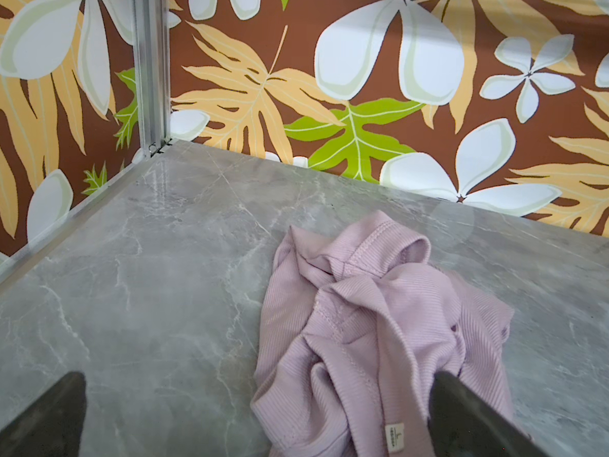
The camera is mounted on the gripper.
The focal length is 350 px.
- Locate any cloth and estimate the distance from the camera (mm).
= x=368, y=347, 214 mm
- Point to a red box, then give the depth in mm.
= Can't see any red box.
